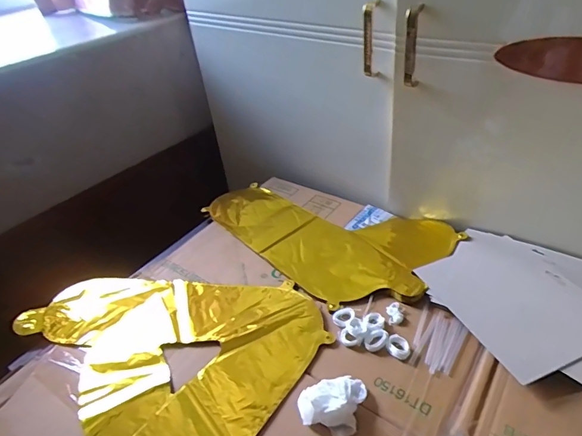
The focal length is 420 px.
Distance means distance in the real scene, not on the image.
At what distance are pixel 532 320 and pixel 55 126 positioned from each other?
38.87 inches

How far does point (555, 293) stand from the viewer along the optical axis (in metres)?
0.507

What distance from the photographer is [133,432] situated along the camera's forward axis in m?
0.447

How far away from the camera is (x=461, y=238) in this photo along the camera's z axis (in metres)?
0.621

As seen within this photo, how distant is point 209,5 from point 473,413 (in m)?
0.952

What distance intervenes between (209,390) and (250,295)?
0.141m

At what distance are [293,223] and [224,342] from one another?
0.807 ft

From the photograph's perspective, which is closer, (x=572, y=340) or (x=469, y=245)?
(x=572, y=340)

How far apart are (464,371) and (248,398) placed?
9.58 inches

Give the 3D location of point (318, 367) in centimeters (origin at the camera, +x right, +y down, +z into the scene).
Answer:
(3.3, 17.4, 48.7)

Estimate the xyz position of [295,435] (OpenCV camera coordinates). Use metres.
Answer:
(0.005, 0.220, 0.425)

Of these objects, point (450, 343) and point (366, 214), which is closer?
point (450, 343)

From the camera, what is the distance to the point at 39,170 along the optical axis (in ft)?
3.288

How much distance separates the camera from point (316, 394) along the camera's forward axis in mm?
437

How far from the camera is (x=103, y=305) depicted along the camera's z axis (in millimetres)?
618

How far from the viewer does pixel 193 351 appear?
1.735 feet

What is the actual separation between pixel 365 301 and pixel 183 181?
2.574 feet

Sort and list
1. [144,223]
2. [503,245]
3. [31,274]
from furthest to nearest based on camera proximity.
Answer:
1. [144,223]
2. [31,274]
3. [503,245]

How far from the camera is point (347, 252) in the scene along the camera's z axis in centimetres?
62.8

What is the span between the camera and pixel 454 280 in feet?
1.799

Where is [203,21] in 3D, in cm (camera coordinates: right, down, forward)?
(-19.4, -43.8, 93.3)

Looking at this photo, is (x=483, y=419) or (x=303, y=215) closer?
(x=483, y=419)

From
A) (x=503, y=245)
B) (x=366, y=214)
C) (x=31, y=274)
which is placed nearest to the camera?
(x=503, y=245)
